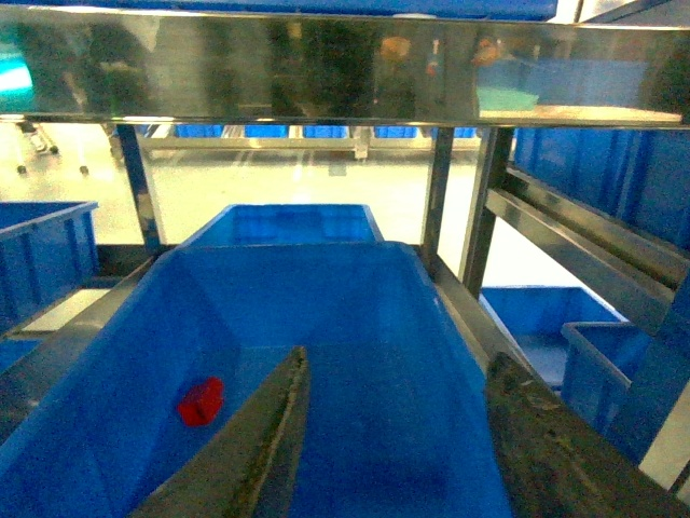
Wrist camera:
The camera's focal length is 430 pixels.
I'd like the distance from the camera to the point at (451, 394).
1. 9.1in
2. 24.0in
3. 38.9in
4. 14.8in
4.
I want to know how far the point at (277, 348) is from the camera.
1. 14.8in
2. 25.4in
2.
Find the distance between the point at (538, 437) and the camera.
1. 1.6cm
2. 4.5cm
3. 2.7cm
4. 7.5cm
4.
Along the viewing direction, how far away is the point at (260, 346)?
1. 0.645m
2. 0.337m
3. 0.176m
1.
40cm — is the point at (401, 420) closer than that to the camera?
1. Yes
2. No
2.
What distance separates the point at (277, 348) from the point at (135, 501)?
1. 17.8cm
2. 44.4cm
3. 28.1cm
3.
